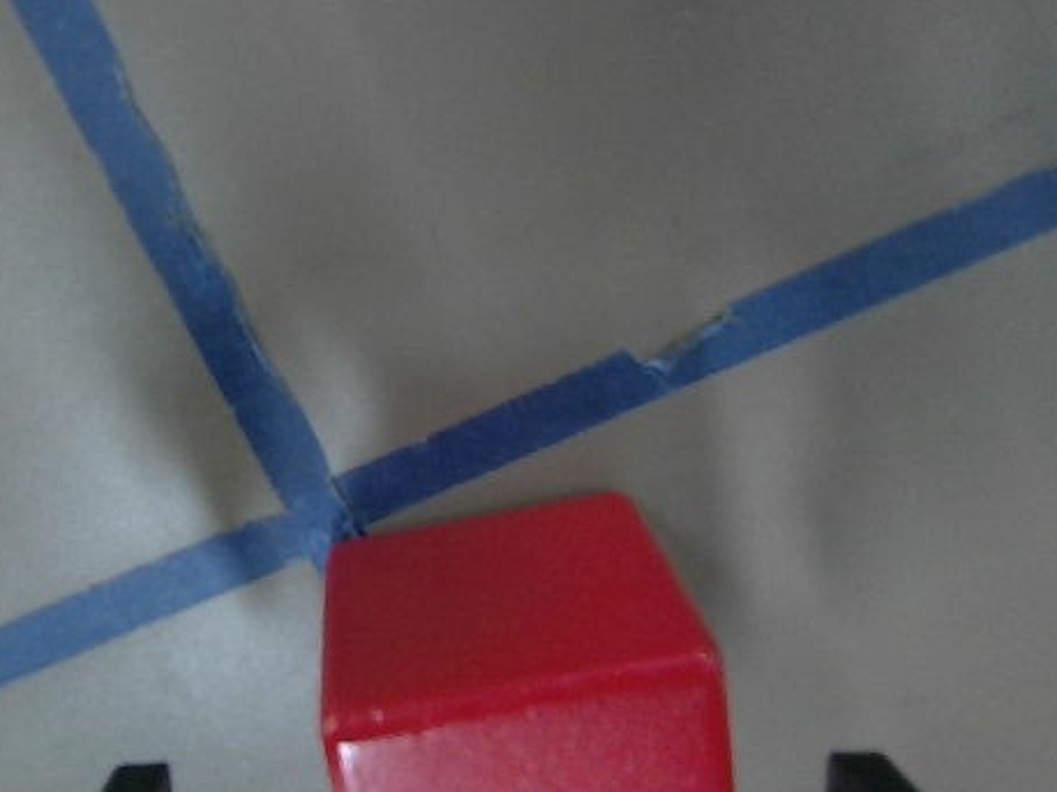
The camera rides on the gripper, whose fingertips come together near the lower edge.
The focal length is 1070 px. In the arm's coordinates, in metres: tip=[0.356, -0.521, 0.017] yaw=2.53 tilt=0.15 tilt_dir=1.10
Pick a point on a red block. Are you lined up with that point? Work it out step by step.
Red block: pixel (525, 700)
Going straight down, the gripper lands at: (492, 781)
Error right in the image ≈ 0.001 m
Error up in the image ≈ 0.030 m
Image right, in the arm's axes = (cos(yaw), sin(yaw)) = (cos(2.53), sin(2.53)) = (-0.819, 0.574)
Image up, in the arm's axes = (-sin(yaw), cos(yaw)) = (-0.574, -0.819)
Move = error right × image right + error up × image up = 0.001 × (-0.819, 0.574) + 0.030 × (-0.574, -0.819) = (-0.018, -0.024) m
Target = tip + move = (0.356, -0.521) + (-0.018, -0.024) = (0.338, -0.545) m
Distance to move = √((-0.018)² + (-0.024)²) = 0.030 m
Lined up (within 0.02 m)? 0.030 ≥ 0.02, so no
